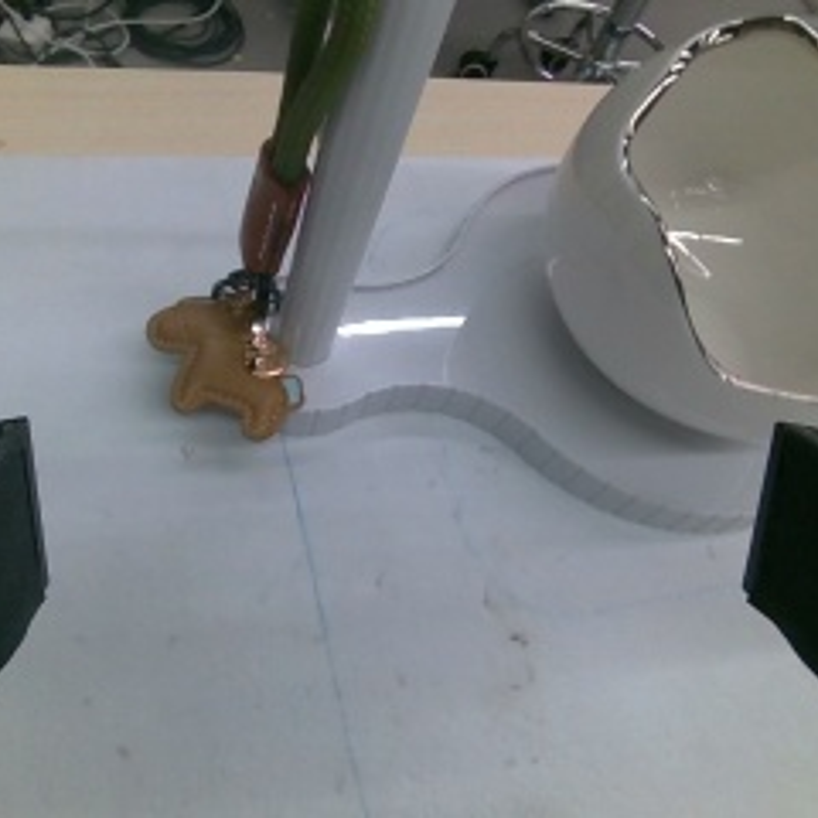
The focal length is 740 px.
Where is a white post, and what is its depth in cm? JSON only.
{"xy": [362, 141], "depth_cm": 17.3}
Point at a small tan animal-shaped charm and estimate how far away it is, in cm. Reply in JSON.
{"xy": [202, 332], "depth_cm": 24.2}
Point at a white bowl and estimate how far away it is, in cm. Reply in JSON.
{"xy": [778, 281], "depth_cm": 27.5}
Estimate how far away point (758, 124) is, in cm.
25.5
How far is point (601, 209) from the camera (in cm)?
21.9
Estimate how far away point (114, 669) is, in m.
0.21
